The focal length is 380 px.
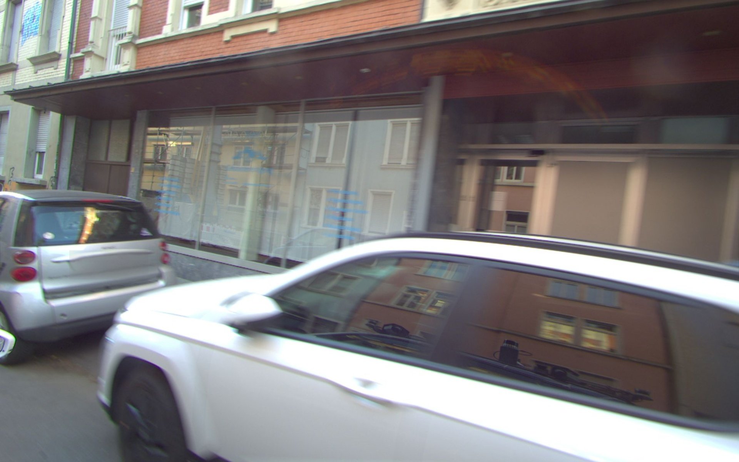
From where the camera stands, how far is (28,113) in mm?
11464

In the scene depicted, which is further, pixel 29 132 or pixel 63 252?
pixel 29 132

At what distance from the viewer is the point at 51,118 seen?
1073 centimetres

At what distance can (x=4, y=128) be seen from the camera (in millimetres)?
12792

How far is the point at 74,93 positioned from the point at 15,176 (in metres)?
6.29

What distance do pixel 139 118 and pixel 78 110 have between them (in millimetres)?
2020

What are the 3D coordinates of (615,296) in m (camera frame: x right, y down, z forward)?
(0.77, 0.17, 1.20)

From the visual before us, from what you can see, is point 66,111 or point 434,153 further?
point 66,111

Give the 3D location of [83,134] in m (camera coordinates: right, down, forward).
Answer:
(-7.77, -2.77, 10.26)

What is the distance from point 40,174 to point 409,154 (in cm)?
1230

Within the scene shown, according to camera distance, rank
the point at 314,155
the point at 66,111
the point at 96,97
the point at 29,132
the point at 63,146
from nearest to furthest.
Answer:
the point at 314,155 < the point at 96,97 < the point at 66,111 < the point at 63,146 < the point at 29,132

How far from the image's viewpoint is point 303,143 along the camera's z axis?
22.8 feet

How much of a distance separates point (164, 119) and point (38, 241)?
6.36m

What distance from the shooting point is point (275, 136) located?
7.30m

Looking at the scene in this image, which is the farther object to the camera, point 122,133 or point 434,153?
point 122,133

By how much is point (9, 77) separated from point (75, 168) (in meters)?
5.47

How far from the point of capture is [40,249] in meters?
3.41

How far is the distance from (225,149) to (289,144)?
5.63ft

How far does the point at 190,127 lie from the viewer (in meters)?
8.55

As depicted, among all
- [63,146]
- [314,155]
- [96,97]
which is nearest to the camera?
[314,155]

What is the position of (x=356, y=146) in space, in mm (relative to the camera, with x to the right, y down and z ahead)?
(-240, -1518, 6355)

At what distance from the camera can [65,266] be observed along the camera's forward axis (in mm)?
3555

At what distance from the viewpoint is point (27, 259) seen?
3.35 metres
